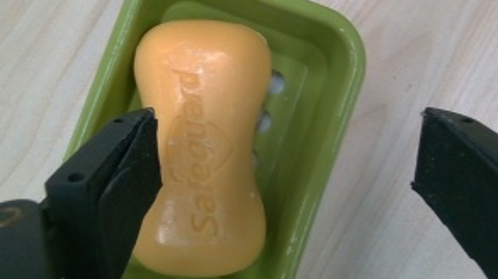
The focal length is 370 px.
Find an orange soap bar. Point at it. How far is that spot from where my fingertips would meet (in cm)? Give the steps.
Where the fingertips would meet: pixel (283, 131), depth ≈ 11.4 cm
Orange soap bar: pixel (203, 62), depth ≈ 12.5 cm
Forward = object depth − fingertip depth = 12.5 − 11.4 = 1.1 cm
Right of the fingertips ≈ -2.6 cm
Down from the fingertips ≈ -2.3 cm
Total distance = √(forward² + right² + down²) = √(1.1² + (-2.6)² + (-2.3)²) = 3.6 cm
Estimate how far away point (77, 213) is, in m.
0.064
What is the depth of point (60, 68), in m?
0.168
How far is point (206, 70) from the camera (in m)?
0.125
